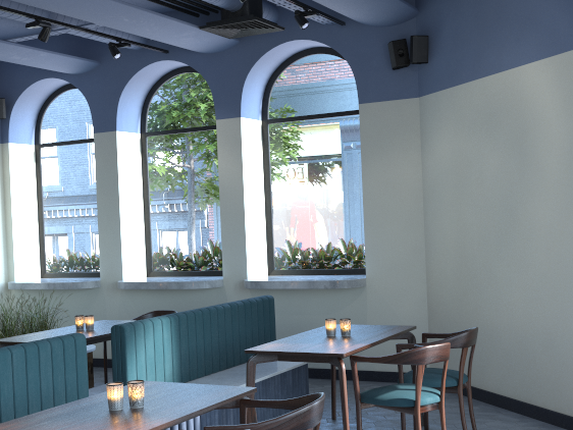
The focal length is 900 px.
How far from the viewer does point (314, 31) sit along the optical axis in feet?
29.6

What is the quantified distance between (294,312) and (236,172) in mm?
1569

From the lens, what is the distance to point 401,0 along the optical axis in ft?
26.4

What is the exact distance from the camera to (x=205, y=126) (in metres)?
10.1

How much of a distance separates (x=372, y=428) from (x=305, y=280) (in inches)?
87.5

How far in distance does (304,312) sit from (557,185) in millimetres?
3222

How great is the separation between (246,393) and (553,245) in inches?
127

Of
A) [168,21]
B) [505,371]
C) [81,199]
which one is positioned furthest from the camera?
[81,199]

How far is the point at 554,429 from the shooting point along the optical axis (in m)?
6.64

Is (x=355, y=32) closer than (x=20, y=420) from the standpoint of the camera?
No

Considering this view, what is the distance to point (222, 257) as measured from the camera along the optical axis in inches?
374

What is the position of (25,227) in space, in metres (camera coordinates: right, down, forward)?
(-3.22, 0.16, 10.97)

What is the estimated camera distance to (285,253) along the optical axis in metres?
9.73

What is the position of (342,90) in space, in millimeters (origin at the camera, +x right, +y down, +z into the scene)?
(566, -1286, 9435)

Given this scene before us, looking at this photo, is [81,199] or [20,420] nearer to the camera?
[20,420]

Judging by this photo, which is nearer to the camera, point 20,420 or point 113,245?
point 20,420

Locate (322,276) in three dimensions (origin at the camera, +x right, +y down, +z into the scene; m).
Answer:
(0.37, 0.63, 9.28)

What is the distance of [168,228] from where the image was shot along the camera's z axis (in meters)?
10.4

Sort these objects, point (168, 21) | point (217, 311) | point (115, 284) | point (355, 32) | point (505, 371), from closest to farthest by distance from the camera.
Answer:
1. point (217, 311)
2. point (505, 371)
3. point (168, 21)
4. point (355, 32)
5. point (115, 284)

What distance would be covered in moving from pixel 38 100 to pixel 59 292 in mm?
2432

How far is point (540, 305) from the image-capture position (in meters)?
6.91

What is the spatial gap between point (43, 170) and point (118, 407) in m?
7.62

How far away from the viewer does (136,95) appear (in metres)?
10.3
